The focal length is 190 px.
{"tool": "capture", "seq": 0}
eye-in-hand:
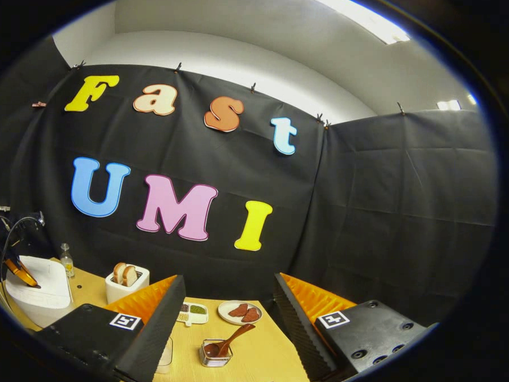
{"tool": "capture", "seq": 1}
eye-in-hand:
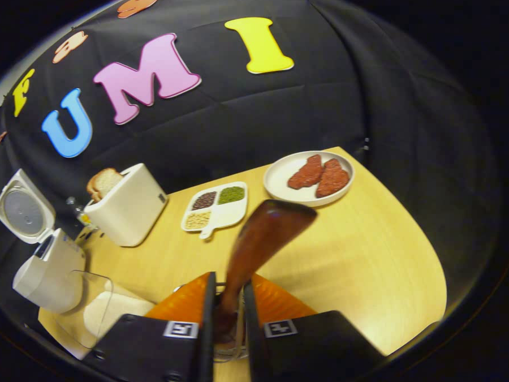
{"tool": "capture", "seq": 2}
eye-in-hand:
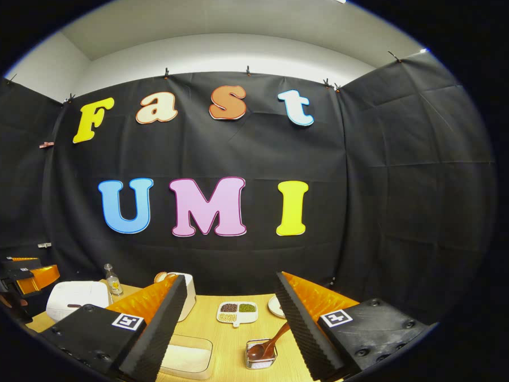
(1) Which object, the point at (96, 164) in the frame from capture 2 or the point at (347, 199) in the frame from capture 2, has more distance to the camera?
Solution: the point at (347, 199) in the frame from capture 2
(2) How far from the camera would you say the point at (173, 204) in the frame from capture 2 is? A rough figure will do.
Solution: 0.80 m
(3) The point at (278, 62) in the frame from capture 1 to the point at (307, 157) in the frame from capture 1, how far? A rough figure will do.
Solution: 0.38 m
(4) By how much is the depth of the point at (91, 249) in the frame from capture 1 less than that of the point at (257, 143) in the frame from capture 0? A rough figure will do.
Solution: 0.60 m
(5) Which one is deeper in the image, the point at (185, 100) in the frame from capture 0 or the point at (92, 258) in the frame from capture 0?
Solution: the point at (185, 100) in the frame from capture 0
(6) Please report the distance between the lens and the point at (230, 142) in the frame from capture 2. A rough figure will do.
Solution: 0.87 m
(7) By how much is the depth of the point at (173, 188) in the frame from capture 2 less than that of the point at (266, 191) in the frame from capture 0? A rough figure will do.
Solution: 0.22 m
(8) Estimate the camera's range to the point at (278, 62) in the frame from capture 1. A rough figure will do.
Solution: 0.45 m
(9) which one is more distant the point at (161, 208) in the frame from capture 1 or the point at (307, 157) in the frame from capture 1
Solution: the point at (161, 208) in the frame from capture 1
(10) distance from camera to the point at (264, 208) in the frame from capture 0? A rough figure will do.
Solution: 1.00 m
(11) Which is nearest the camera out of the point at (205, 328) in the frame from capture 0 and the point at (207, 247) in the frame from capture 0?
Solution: the point at (205, 328) in the frame from capture 0
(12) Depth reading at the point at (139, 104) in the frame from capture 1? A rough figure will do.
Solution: 0.46 m
